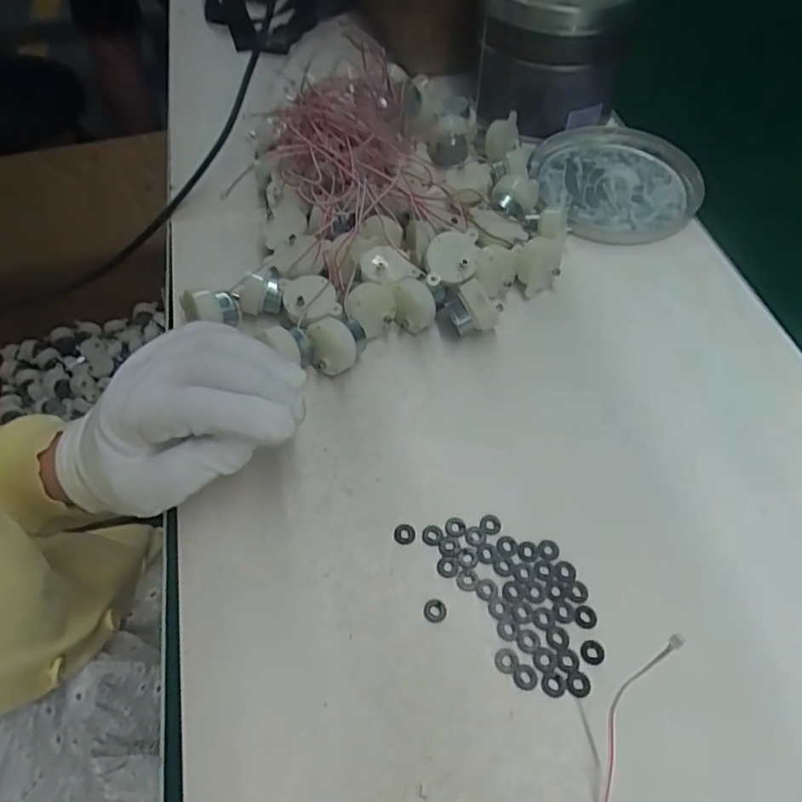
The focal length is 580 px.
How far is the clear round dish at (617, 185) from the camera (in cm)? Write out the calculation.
Endpoints: (529, 173), (701, 174)
Physical size: about 13.5 cm
Apparent size = sqrt((701 - 529)^2 + (174 - 173)^2) = 172 px
Depth = focal length * physical size / apparent size = 580 * 13.5 / 172 = 45.5 cm
